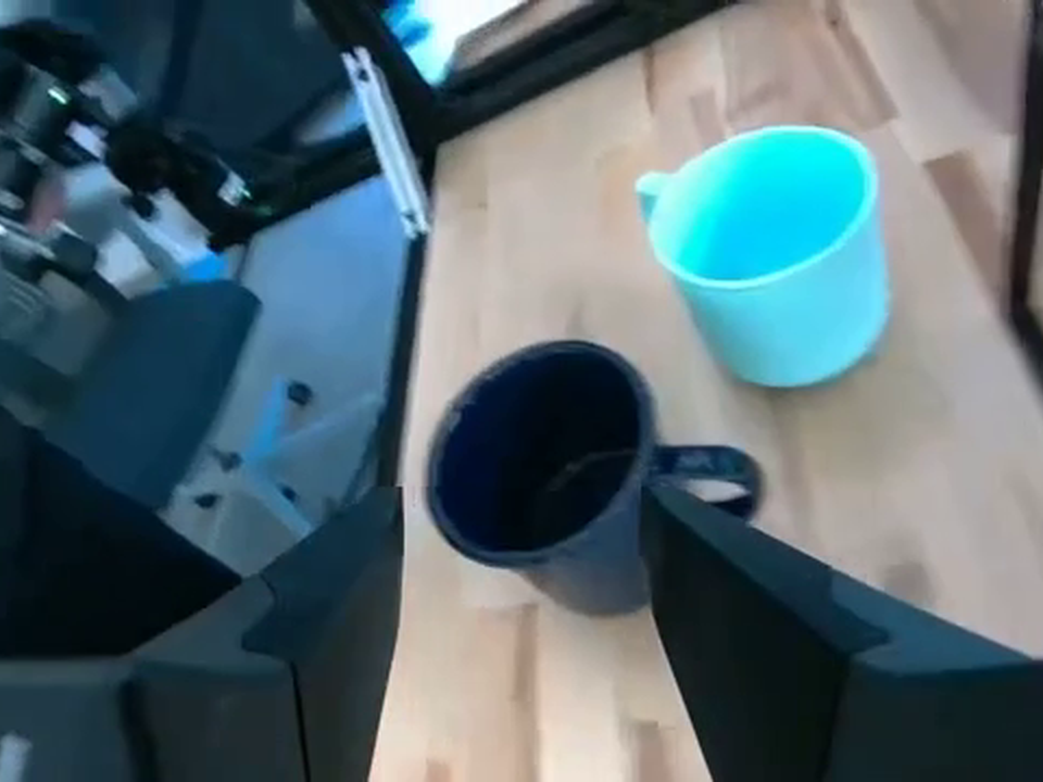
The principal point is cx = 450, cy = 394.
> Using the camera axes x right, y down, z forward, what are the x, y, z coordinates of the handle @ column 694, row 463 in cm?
[9.0, 2.8, 27.3]
